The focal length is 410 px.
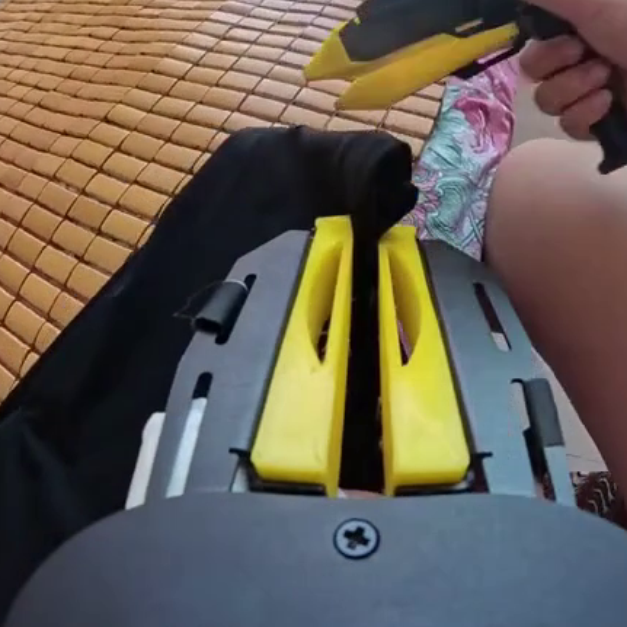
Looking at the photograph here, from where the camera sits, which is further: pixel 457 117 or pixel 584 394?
pixel 457 117

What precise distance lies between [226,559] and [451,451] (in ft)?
0.128

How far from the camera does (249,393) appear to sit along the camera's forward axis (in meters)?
0.077

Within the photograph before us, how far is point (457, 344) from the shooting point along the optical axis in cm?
8.1

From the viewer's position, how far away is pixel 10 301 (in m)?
0.299

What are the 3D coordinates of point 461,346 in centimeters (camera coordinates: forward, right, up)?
(8.0, 3.0, -0.8)

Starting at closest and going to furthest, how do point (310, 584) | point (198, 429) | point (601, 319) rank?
point (310, 584), point (198, 429), point (601, 319)

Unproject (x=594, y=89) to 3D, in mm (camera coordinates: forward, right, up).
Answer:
(140, 130, 99)

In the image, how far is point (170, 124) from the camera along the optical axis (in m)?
0.347

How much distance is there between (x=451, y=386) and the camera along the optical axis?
0.248 feet

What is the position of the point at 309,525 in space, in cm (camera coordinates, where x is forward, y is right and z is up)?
(5.5, -0.1, -3.0)

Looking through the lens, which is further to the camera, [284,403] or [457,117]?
[457,117]

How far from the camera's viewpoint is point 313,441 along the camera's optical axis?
0.070 m

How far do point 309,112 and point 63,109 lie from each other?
0.929 feet

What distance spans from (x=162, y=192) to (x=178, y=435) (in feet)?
0.960

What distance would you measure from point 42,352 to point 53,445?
0.066 m

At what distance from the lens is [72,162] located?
1.117 ft

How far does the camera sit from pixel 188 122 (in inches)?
13.70

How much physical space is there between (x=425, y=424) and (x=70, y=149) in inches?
16.44

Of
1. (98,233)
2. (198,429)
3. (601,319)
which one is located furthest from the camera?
(98,233)

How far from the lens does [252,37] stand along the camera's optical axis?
0.386 metres

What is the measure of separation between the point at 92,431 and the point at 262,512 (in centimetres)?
23.6

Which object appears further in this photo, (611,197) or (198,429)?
(611,197)
